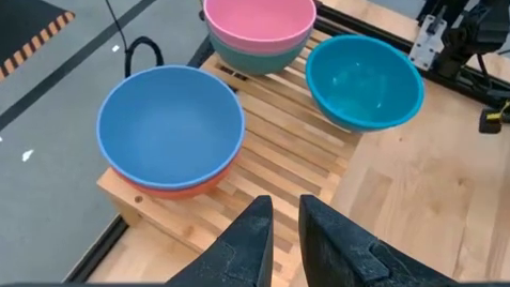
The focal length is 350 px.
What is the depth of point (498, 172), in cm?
66.0
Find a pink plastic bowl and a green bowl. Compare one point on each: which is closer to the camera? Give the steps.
Pink plastic bowl: at (260, 11), depth ≈ 51.2 cm
Green bowl: at (252, 64), depth ≈ 45.9 cm
Compare the depths: 45.9 < 51.2
Answer: green bowl
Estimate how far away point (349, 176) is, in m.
0.633
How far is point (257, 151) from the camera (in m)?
0.449
